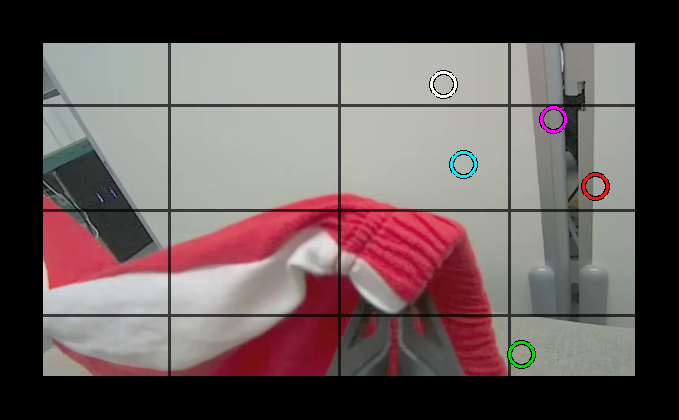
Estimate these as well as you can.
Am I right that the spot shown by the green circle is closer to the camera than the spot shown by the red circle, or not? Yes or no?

Yes.

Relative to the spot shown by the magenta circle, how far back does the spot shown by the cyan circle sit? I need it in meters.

0.081

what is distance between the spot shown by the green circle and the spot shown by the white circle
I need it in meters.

0.365

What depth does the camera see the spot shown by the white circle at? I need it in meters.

0.532

